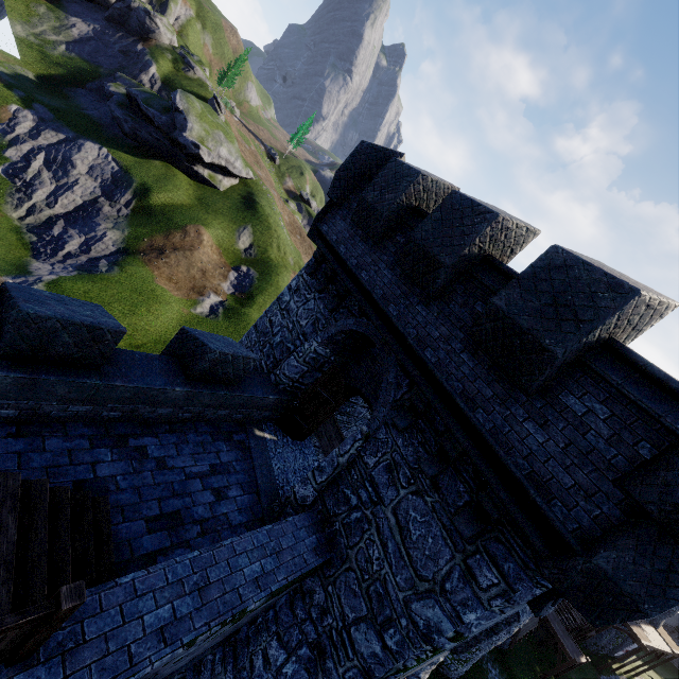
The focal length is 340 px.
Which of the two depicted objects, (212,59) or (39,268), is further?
(212,59)

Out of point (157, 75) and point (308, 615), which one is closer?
point (308, 615)

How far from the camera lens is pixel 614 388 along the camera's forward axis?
427 centimetres

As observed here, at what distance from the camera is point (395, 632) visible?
5324 mm

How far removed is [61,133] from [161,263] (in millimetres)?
18010

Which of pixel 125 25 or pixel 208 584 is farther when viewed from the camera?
pixel 125 25

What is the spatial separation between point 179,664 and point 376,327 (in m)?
6.67

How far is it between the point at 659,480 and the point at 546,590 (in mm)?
2561

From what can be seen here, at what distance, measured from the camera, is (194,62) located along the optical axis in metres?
50.8

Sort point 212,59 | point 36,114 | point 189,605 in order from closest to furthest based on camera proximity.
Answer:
point 189,605 < point 36,114 < point 212,59

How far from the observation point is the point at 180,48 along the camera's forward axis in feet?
172

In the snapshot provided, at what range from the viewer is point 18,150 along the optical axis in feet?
105

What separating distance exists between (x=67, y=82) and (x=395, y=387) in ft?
193

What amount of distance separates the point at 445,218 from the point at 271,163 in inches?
2727

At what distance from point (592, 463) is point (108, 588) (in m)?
5.89

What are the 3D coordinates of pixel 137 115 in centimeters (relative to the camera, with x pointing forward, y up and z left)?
(3969, 2623, 2363)

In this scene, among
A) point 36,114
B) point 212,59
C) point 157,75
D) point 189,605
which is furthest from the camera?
point 212,59

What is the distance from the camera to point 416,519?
5770 mm

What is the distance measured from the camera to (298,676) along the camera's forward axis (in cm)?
593

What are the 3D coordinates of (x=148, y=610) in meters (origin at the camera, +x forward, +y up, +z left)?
(3.97, -3.17, 2.24)

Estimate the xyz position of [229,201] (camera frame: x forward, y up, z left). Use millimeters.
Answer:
(43219, 17625, 13979)

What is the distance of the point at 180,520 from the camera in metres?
6.10

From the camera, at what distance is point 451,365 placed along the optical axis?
5891 mm
